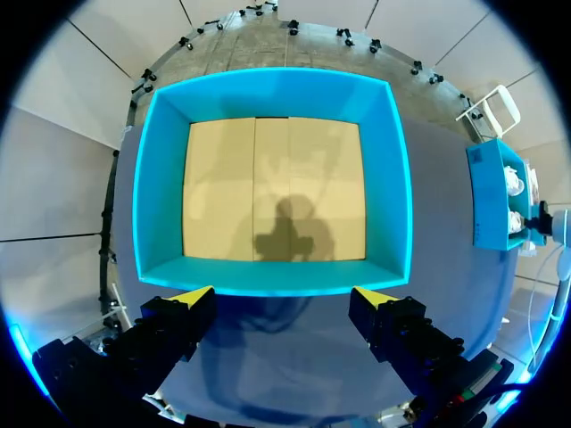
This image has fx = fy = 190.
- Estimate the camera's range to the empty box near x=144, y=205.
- 9 inches
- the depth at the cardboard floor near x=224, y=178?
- 13 inches
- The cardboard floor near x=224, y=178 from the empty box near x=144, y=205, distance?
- 6 inches
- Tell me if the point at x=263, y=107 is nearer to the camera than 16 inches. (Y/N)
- Y
